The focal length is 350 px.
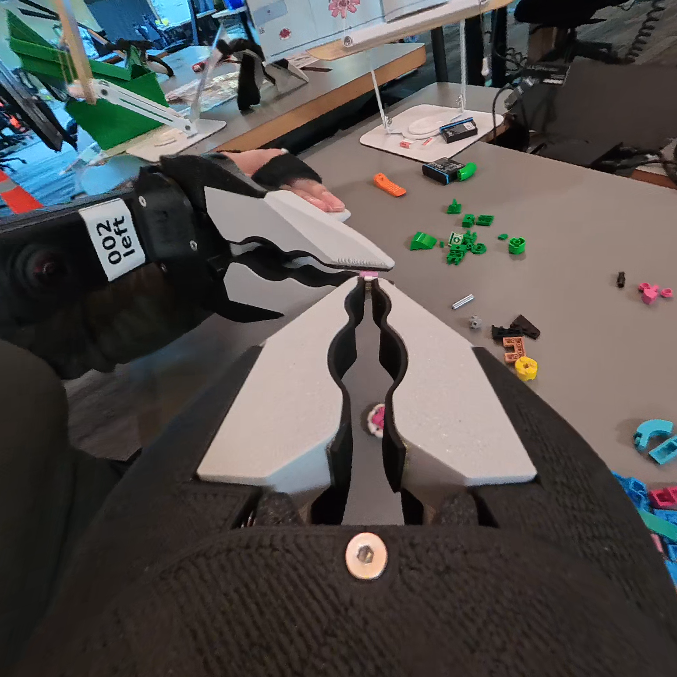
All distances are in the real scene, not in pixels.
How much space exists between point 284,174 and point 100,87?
2.159 ft

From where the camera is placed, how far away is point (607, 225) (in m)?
0.330

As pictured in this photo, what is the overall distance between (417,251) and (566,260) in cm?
15.4

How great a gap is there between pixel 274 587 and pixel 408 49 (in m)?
0.936

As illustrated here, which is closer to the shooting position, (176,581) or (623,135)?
(176,581)

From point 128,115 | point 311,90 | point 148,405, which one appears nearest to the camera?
point 148,405

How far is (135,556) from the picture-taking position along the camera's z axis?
60 mm

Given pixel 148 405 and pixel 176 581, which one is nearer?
pixel 176 581

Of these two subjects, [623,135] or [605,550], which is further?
[623,135]

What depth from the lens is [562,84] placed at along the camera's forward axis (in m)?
0.468

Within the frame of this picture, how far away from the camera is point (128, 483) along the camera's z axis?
7.0 cm

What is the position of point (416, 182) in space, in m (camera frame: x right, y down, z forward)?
(0.119, -0.234, 0.494)

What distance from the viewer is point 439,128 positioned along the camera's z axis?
546mm

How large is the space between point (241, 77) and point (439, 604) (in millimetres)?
891

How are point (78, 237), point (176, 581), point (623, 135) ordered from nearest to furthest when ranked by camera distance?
point (176, 581) → point (78, 237) → point (623, 135)

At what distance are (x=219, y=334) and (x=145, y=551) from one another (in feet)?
1.236

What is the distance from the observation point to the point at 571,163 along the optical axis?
417mm

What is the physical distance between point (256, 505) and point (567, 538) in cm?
5.1

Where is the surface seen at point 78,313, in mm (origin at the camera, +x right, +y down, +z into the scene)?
(-210, -24, 310)

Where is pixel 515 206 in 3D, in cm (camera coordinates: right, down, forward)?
(21.5, -16.1, 39.2)

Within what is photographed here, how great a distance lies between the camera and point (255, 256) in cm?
19.1

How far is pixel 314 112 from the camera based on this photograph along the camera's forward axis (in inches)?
26.07

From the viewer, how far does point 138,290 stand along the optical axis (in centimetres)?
29.9
